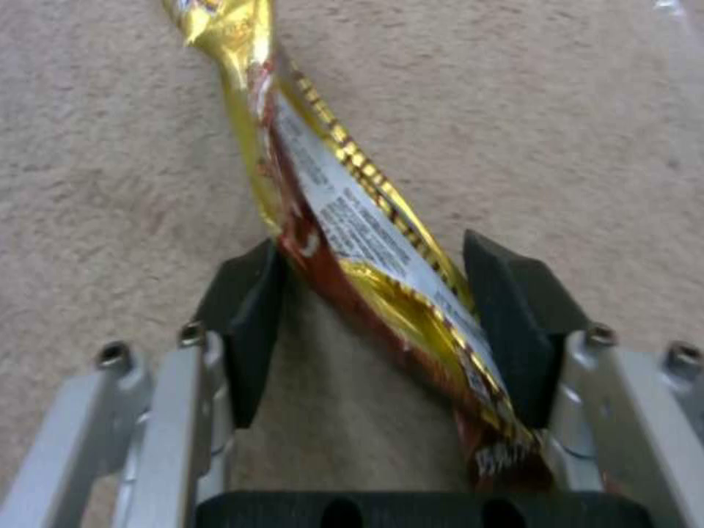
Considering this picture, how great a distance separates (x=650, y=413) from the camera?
62 mm

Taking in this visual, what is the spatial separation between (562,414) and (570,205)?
94 mm

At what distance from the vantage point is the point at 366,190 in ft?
0.401

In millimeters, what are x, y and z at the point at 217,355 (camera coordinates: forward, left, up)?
(80, 30, -14)

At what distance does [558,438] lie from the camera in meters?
0.085

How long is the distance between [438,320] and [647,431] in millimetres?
58

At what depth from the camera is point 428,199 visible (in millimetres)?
152

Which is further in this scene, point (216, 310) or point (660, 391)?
point (216, 310)

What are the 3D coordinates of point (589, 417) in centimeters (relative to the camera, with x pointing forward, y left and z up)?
(7.7, -5.1, -2.4)

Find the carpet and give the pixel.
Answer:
(111,146)

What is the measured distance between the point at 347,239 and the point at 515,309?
0.052 m

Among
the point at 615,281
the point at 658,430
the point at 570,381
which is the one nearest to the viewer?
the point at 658,430

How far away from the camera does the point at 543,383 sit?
8.6 cm

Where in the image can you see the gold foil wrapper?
[345, 243]

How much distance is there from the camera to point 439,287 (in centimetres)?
11.9

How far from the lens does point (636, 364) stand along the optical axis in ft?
0.229

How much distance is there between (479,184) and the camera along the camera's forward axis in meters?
0.152

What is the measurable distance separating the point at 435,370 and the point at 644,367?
0.174 feet

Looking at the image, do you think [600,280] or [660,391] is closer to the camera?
[660,391]
